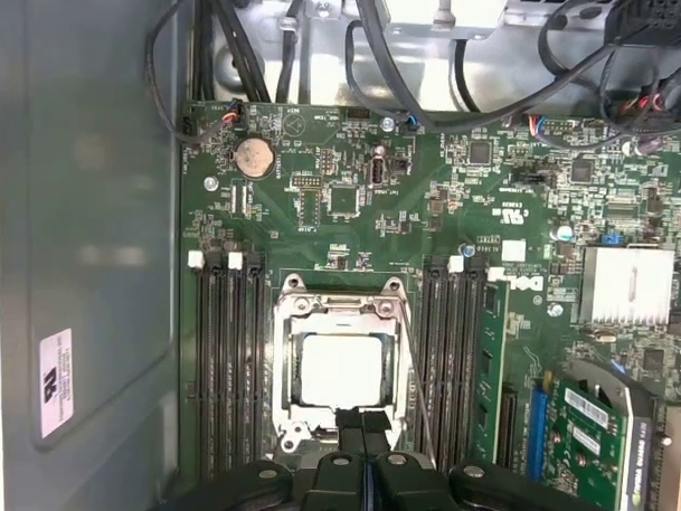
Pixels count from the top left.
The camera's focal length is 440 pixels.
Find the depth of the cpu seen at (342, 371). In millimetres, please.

About 244 millimetres from the camera.

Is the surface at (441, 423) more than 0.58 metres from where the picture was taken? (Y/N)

N

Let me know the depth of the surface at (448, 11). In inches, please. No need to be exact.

Roughly 6 inches from the viewpoint.

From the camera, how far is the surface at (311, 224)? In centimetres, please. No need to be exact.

It's about 25 centimetres away.

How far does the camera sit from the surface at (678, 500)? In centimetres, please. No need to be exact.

Looks like 25 centimetres.

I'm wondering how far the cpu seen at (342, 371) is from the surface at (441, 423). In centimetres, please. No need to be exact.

Just about 7 centimetres.

